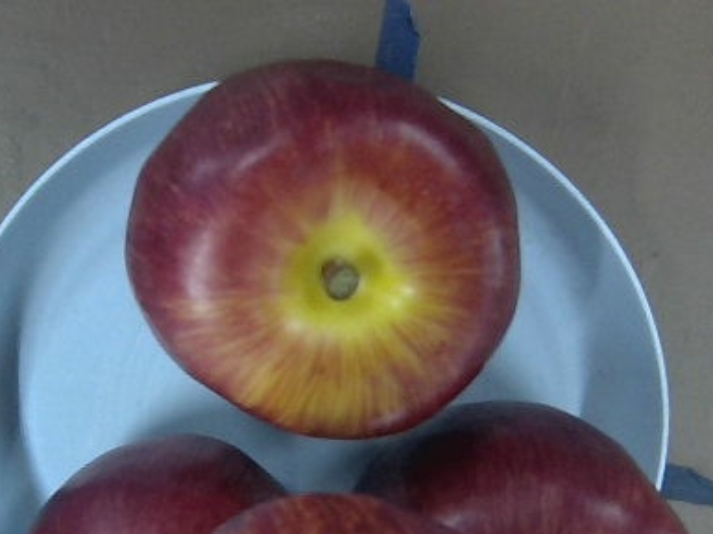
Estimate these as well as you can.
(1) What's the actual width across the apple at column 322, row 220? A rough figure will do. Spell it out.
Solution: Seventy-four millimetres
